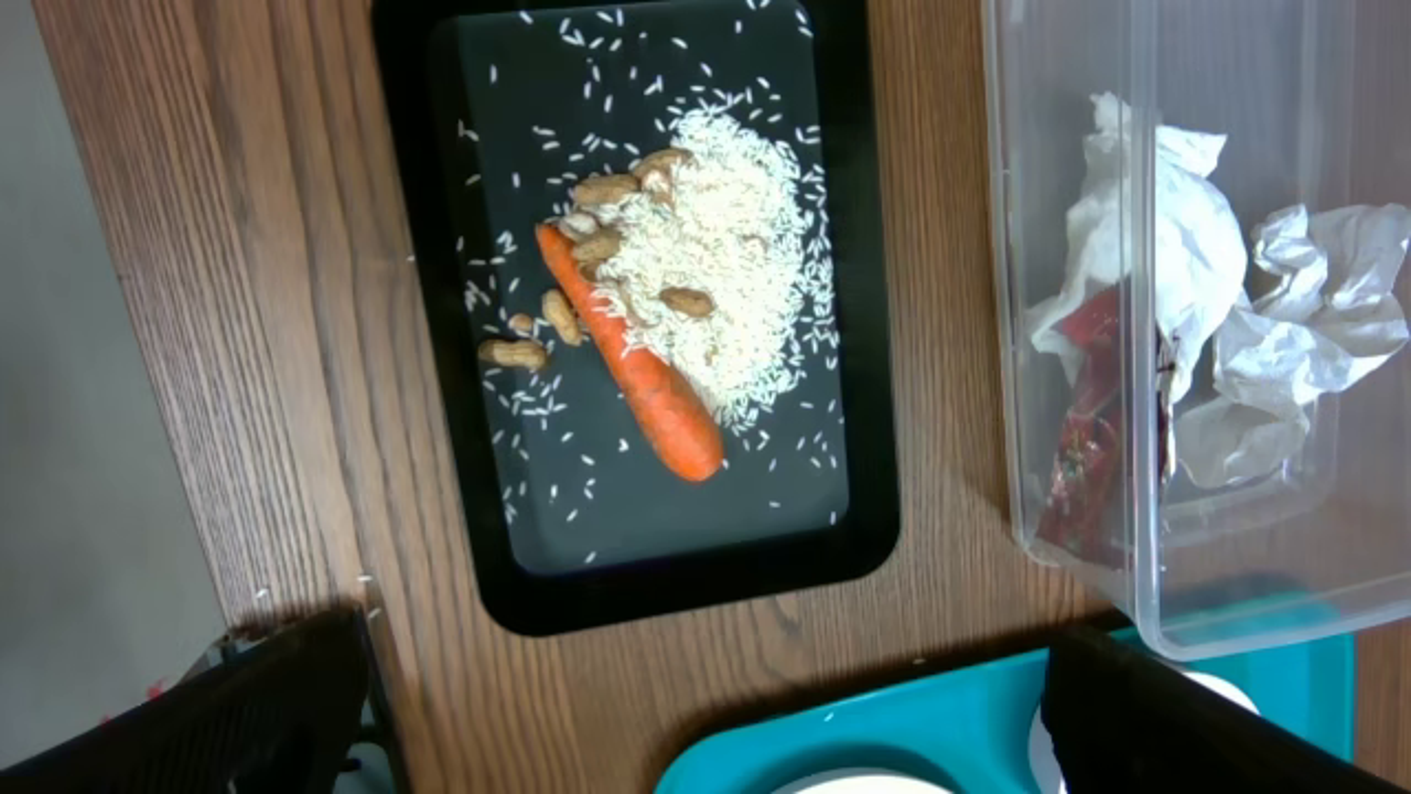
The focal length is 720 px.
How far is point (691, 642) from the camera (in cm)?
36.1
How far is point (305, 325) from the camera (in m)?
0.306
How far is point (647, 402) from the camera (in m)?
0.310
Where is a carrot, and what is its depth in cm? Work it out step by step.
Location: (669, 409)
Endpoints: (553, 227), (709, 475)
Apparent size = √((709 − 553)² + (475 − 227)²) = 293 px
Actual size ≈ 12.7 cm
Distance = focal length × actual size ÷ apparent size = 720 × 12.7 ÷ 293 = 31.2 cm
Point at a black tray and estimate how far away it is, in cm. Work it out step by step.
Location: (673, 548)
Endpoints: (428, 320), (883, 286)
Apparent size = √((883 − 428)² + (320 − 286)²) = 456 px
Actual size ≈ 20.8 cm
Distance = focal length × actual size ÷ apparent size = 720 × 20.8 ÷ 456 = 32.8 cm
